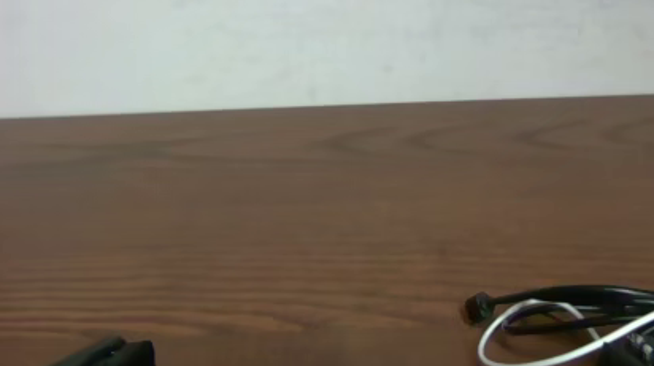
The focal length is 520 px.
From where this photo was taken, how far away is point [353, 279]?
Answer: 35.2 cm.
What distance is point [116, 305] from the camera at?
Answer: 35.4 cm.
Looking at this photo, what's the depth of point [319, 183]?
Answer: 46.2 cm.
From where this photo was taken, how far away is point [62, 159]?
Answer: 54.4 cm.
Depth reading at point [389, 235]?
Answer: 38.9 cm.
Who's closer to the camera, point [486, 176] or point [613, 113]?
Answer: Point [486, 176].
